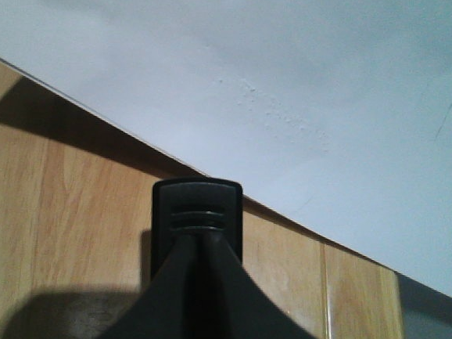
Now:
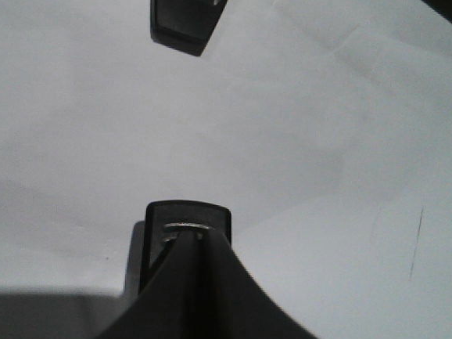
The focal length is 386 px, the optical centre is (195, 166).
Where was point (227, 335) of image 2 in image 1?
on the gripper
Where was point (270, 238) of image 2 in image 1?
[280, 210]
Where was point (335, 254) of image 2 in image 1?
[340, 220]
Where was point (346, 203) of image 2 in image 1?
[349, 175]
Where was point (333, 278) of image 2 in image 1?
[338, 241]
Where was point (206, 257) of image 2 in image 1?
on the gripper
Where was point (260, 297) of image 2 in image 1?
on the gripper
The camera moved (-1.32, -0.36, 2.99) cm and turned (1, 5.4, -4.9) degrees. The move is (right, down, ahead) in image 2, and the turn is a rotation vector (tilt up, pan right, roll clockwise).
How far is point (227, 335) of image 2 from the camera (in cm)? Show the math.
Match in image 1: it moves with the camera, so can't triangulate
Estimated depth: about 6.8 cm
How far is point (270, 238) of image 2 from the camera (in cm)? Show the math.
Match in image 1: (280, 210)
Lens distortion: small
Without the rotation = (280, 210) rotated by (-1, -5.4, 4.9) degrees = (238, 222)
Disparity in x = 238 - 270 = -32 px
Pixels from centre = 238 - 195 = 43 px
Depth = (focal length * move right - pixels from centre * move ahead) / disparity = (386 * (-1.32) - 43 * 2.99) / (-32) = (-509.52 - 128.57) / (-32) = -638.09 / (-32) = 19.9 cm
